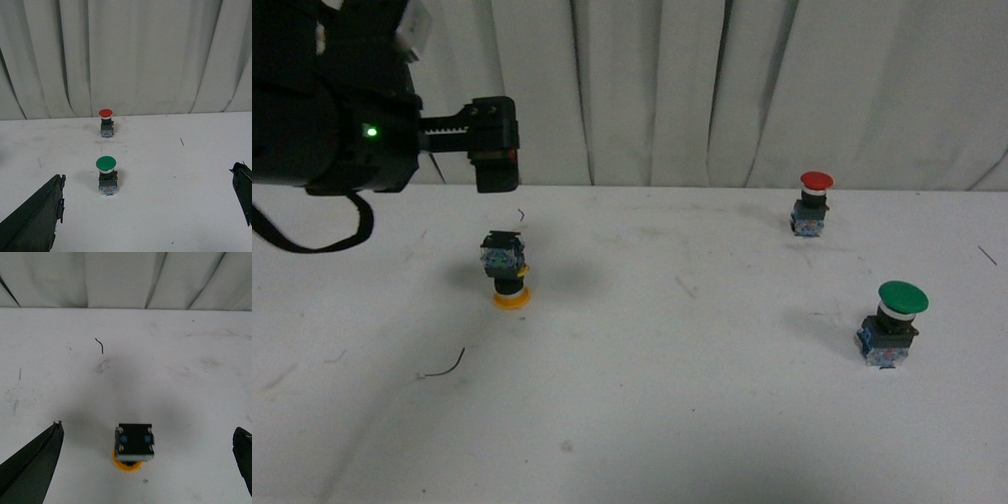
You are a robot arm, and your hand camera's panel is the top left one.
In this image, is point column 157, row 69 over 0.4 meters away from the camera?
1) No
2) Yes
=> 2
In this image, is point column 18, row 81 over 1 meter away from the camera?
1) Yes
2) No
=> 2
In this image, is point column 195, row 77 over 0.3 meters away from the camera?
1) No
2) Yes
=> 2
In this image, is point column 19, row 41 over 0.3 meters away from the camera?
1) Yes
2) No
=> 1
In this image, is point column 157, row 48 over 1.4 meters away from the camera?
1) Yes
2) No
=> 2
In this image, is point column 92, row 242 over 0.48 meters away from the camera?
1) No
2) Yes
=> 1
